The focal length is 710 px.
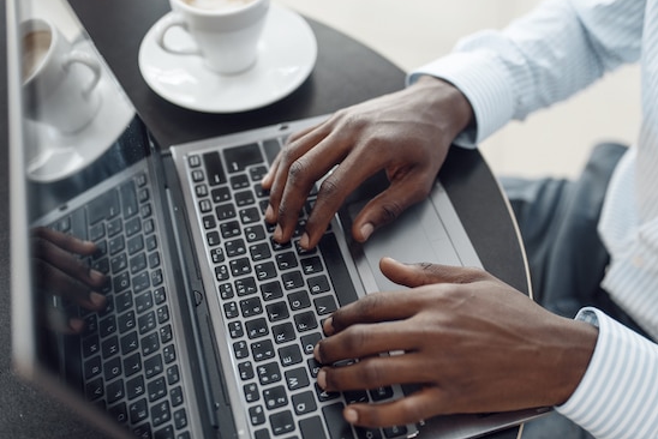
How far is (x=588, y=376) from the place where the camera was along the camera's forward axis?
0.64 m

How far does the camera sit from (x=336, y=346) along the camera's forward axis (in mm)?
630

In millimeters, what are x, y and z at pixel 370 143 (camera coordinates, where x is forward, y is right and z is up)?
(759, 44, 81)

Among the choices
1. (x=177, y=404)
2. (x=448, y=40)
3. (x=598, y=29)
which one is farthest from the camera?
(x=448, y=40)

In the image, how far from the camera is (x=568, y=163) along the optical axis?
1639mm

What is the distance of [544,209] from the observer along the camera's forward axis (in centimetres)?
100

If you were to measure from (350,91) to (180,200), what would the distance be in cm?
26

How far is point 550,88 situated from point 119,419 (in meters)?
0.67

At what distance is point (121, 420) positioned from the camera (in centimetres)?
53

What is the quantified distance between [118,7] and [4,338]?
488mm

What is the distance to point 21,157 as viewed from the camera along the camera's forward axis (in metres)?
0.52

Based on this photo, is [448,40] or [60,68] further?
[448,40]

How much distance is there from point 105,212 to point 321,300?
221 millimetres

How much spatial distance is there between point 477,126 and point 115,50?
1.55 feet

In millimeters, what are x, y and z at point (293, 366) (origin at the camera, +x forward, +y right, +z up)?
(655, -32, -135)

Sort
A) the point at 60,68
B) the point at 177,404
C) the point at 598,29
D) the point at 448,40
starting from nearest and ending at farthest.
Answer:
the point at 177,404, the point at 60,68, the point at 598,29, the point at 448,40

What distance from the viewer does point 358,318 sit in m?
0.65

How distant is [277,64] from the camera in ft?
2.97

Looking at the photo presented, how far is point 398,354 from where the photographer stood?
64 cm

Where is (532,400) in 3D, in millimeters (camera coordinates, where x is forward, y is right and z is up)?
(629, 181, -161)

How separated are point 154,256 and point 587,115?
1302 mm

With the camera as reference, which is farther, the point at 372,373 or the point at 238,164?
the point at 238,164

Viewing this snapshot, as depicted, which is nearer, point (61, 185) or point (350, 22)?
point (61, 185)
